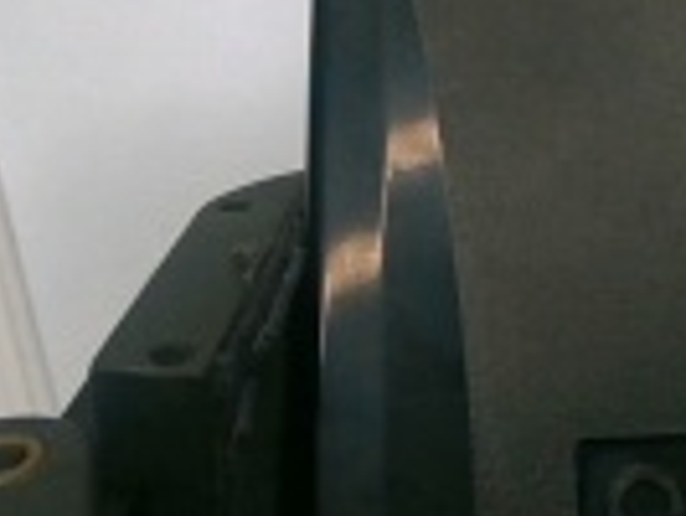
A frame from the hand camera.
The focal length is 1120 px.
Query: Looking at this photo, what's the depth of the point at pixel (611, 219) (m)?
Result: ~0.085m
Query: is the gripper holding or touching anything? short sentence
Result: I can't tell, since the view is too close and blurry to make out a clear grasp on any object.
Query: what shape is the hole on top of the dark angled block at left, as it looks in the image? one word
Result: oval
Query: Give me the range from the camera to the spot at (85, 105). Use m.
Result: ~0.206m
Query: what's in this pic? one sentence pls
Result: A blurry close-up of dark hardware with small holes on the left, a glossy dark strip with two orange-tan glints in the middle, and a grey-brown surface on the right, against a pale background.
